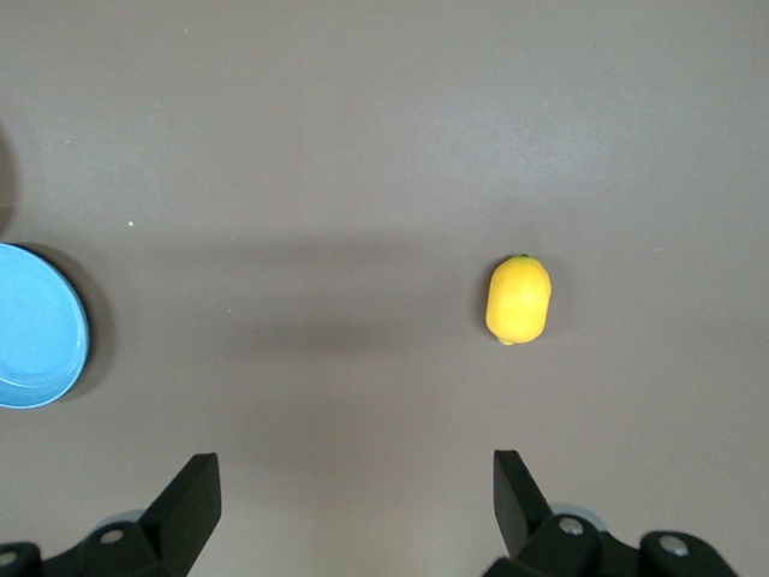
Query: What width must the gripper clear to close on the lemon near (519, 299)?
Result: 5.8 cm.
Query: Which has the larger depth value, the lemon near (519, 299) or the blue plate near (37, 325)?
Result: The blue plate.
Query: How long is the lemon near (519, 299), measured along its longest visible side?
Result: 8.7 cm.
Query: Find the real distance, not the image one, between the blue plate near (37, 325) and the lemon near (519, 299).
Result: 54.5 cm.
